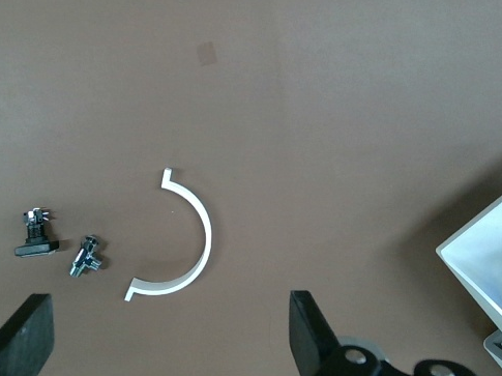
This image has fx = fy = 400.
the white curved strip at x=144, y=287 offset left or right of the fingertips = left by 7 centimeters
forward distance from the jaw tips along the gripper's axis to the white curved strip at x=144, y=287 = 39 centimeters
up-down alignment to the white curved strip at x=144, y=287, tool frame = down by 17 centimeters
